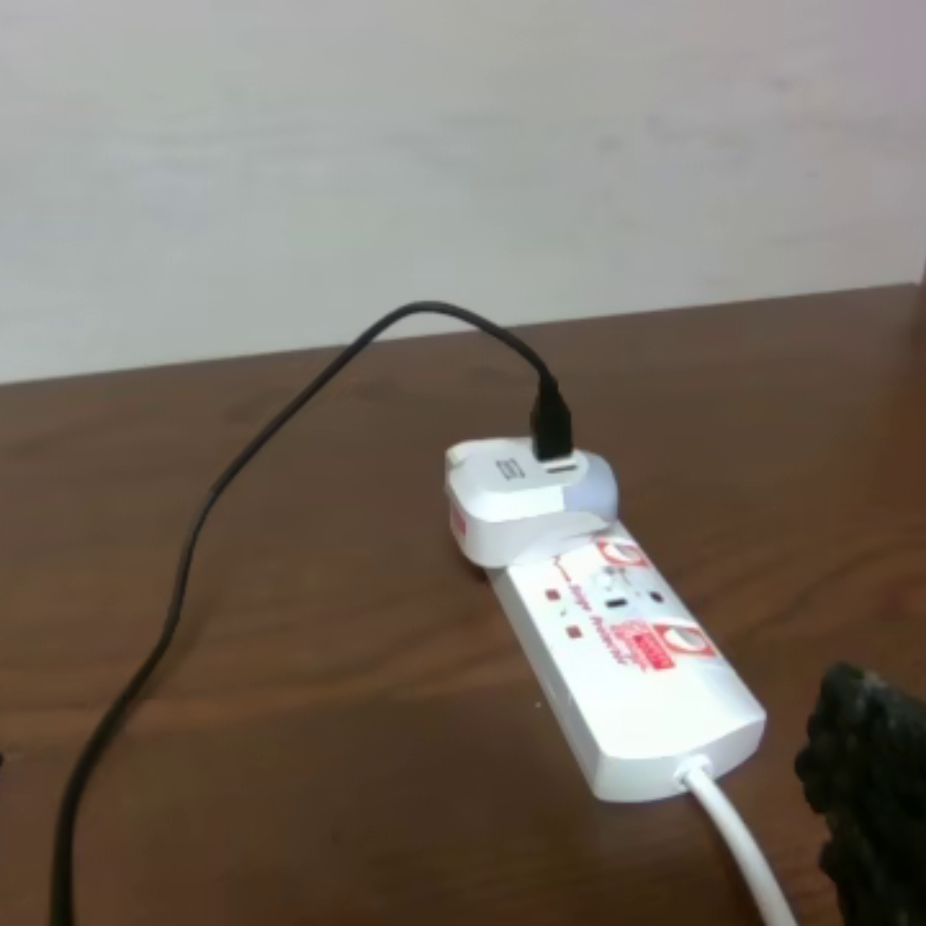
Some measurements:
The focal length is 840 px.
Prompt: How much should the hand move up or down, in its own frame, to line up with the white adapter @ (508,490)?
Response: 8.3 centimeters down.

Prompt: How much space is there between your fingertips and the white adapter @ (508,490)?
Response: 25.7 centimeters.

